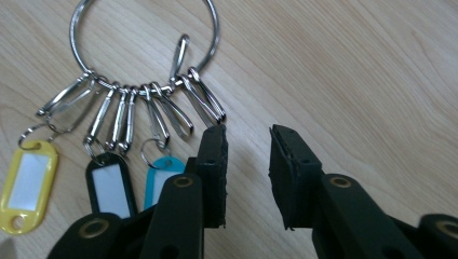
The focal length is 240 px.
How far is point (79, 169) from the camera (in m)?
0.124
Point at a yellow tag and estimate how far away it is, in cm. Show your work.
Location: (34, 163)
Edges: (15, 233), (39, 141)
Span in the image = sqrt((39 - 15)^2 + (233 - 141)^2) = 95 px
True span: about 4.6 cm
Depth = focal length * true span / span in the image = 240 * 4.6 / 95 = 11.6 cm
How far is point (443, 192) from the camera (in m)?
0.145
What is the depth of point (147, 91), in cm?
13.5
